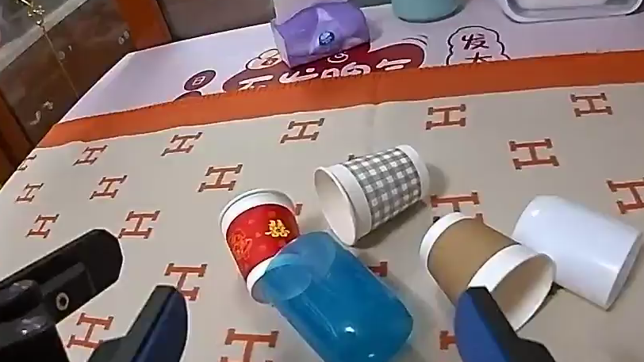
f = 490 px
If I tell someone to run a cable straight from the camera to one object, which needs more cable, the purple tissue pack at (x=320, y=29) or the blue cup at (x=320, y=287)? the purple tissue pack
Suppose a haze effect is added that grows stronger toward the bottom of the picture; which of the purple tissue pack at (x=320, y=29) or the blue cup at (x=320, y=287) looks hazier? the blue cup
